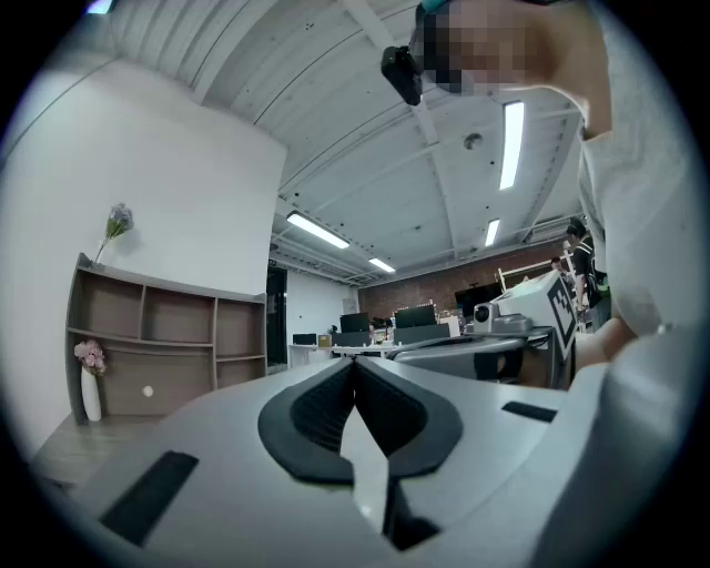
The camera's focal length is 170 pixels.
Would you say the spot at pixel (338, 398) or the spot at pixel (458, 242) is farther from the camera?
the spot at pixel (458, 242)
Would you say the spot at pixel (367, 285) or the spot at pixel (432, 146) is farther from the camera?
the spot at pixel (367, 285)
Would you say the spot at pixel (437, 203) or the spot at pixel (272, 182) is farther from the camera?
the spot at pixel (437, 203)
Tell me if the spot at pixel (365, 202) is beyond 5m from the camera.
no
Could you tell me how far apart the spot at pixel (437, 203) and the spot at pixel (365, 202) really are?
1.26m
